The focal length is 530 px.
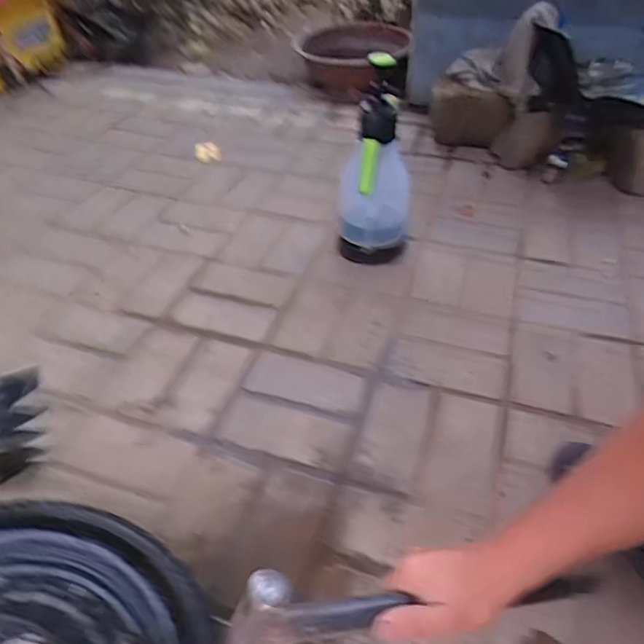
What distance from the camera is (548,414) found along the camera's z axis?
2.570 feet

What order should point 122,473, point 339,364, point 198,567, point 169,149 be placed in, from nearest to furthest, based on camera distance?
point 198,567 < point 122,473 < point 339,364 < point 169,149

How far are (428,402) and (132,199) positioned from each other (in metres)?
0.750

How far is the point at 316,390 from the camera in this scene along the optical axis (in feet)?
2.706

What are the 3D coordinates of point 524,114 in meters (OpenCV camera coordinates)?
(0.473, -0.485, 1.250)

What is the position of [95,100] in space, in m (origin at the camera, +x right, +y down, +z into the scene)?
(-0.658, -0.645, 1.556)

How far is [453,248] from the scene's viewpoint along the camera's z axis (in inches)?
42.60

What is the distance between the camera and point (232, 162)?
1315 millimetres

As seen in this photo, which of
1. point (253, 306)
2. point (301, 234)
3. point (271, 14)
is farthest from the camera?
point (271, 14)

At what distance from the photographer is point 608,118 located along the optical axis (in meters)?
1.104

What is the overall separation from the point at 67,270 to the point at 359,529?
727 mm

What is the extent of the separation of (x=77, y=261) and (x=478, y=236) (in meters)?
0.804

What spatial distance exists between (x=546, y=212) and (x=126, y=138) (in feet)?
3.348

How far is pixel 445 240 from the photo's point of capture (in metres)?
1.094

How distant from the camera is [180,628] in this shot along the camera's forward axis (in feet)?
1.530

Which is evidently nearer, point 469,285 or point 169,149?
point 469,285

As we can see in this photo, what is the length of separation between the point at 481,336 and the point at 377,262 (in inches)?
9.82

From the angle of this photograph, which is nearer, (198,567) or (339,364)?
(198,567)

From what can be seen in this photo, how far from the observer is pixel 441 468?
0.723 metres

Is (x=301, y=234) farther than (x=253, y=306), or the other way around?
(x=301, y=234)

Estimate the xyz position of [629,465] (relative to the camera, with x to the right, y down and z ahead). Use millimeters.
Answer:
(216, 100, 375)

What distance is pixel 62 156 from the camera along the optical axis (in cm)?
130.4

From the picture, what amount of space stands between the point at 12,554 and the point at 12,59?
1.604m
